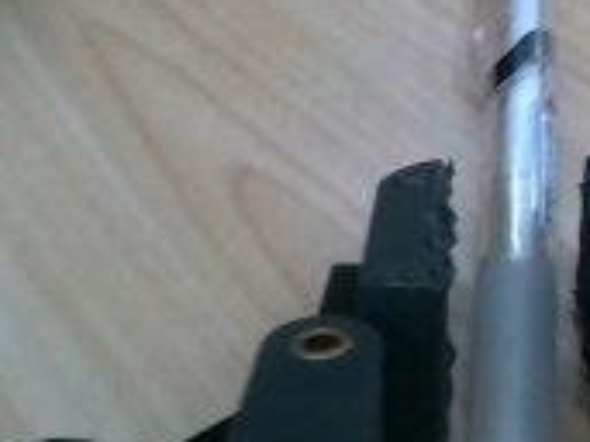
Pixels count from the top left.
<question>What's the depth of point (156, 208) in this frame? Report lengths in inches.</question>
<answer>5.2 inches.</answer>
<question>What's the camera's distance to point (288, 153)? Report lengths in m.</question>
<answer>That's 0.131 metres.</answer>
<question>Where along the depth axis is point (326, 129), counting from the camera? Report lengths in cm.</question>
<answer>Close to 13.1 centimetres.</answer>
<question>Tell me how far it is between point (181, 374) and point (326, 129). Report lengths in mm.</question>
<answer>Close to 46 millimetres.</answer>
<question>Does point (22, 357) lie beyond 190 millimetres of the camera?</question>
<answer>No.</answer>
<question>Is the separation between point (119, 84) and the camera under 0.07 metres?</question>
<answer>No.</answer>
